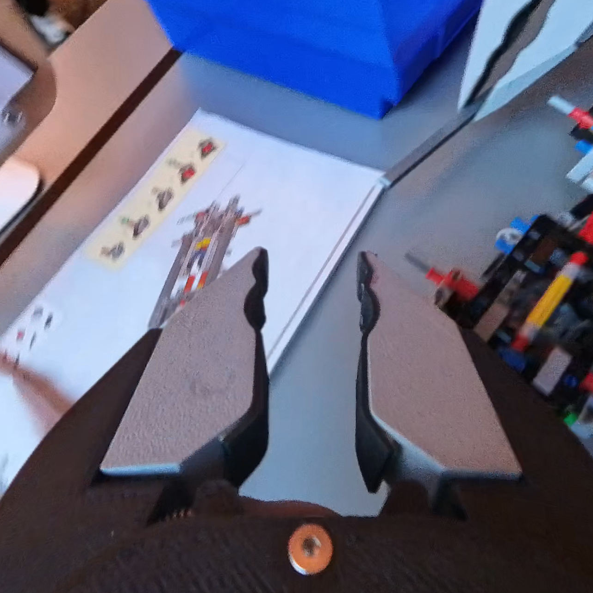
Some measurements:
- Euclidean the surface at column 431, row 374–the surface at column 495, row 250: 20 cm
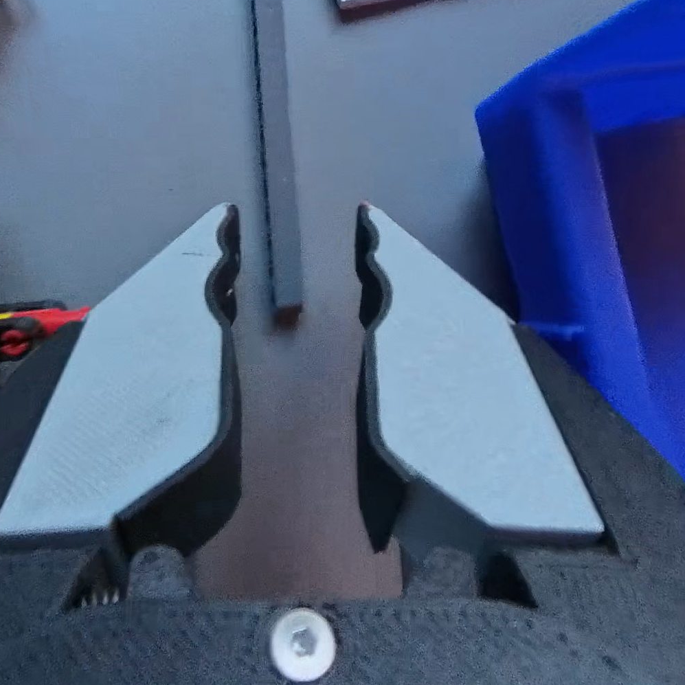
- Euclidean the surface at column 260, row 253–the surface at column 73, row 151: 6 cm
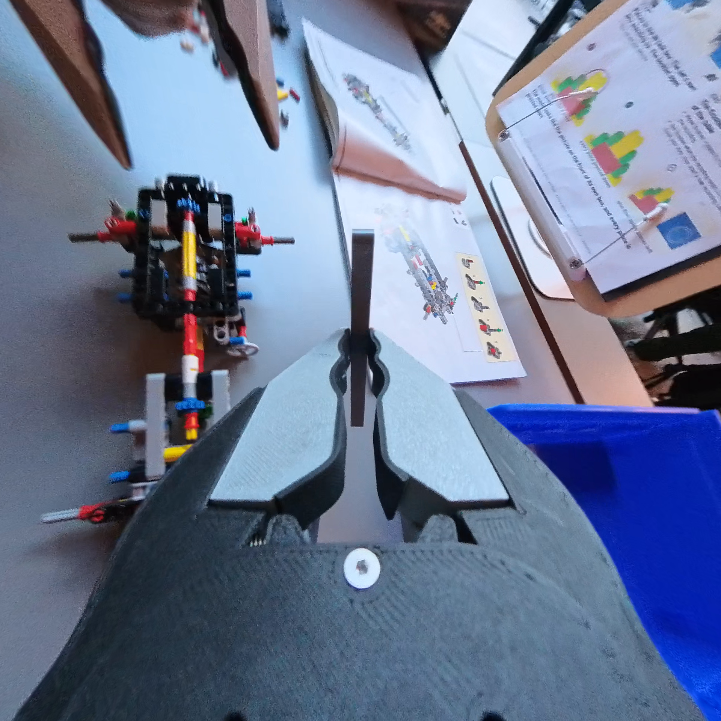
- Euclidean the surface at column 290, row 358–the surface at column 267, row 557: 20 cm
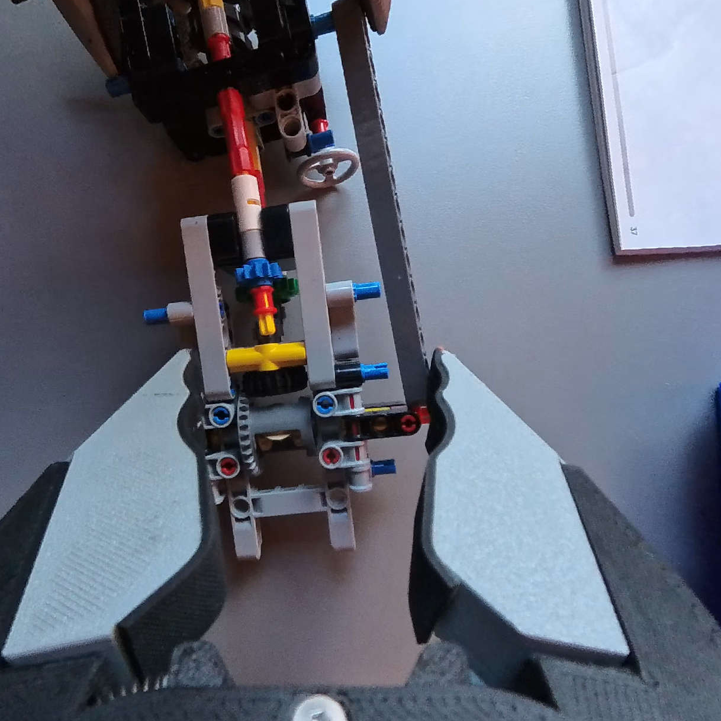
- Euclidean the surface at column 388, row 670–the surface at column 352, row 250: 16 cm
